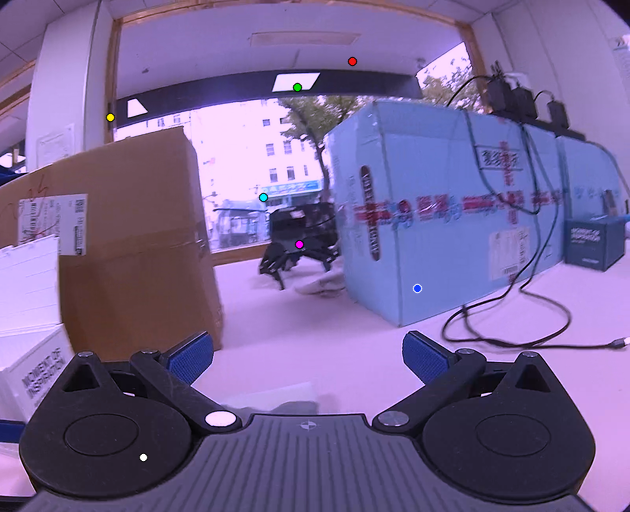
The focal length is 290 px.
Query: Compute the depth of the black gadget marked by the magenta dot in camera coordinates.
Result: About 0.68 metres.
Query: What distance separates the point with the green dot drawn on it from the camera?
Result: About 3.58 metres.
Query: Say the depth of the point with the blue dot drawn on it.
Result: About 0.35 metres.
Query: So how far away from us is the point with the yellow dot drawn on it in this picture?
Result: About 1.55 metres.
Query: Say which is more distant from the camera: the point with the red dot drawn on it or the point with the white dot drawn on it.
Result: The point with the red dot drawn on it.
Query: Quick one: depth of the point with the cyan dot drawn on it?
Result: About 3.89 metres.
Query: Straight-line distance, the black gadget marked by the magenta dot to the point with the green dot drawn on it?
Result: About 3.77 metres.
